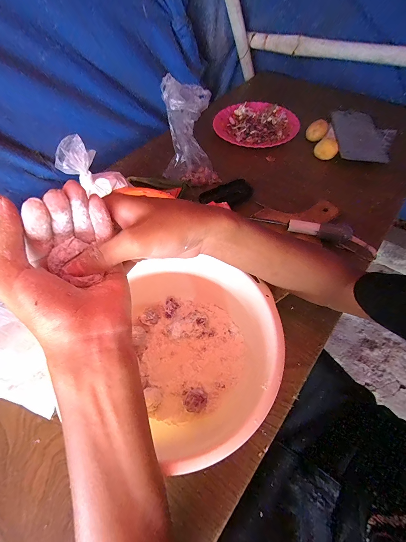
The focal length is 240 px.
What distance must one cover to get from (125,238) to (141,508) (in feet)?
0.634

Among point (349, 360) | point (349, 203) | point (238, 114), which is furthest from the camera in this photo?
point (349, 203)

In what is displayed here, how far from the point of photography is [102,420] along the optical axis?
161 millimetres

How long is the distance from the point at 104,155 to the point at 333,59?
2.464ft

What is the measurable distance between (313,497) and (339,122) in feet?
2.772

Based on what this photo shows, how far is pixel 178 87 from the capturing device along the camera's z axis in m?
0.376

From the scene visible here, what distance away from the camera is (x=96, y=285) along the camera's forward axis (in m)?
0.189

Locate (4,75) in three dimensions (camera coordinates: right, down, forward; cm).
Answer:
(-41.4, -40.8, 50.7)

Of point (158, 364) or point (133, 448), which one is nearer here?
point (133, 448)

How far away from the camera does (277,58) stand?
80.8 centimetres

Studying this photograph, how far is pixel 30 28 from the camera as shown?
50.3cm

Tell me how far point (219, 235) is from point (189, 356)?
0.207 meters

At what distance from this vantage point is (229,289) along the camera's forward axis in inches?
13.54

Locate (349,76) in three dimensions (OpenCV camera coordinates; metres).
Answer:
(0.459, -0.606, 0.758)

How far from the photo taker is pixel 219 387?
326mm

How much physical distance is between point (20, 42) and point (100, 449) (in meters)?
0.750

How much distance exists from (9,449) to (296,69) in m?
1.182

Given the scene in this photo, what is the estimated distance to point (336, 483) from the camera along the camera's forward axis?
350 mm

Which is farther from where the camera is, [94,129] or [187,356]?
[94,129]

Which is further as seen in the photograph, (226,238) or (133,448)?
(226,238)

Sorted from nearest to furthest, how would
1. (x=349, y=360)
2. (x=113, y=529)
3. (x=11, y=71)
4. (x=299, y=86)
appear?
(x=113, y=529), (x=11, y=71), (x=299, y=86), (x=349, y=360)

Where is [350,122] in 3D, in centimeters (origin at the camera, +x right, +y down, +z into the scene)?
(40.2, -40.4, 66.2)

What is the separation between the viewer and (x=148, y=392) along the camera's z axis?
1.022 feet
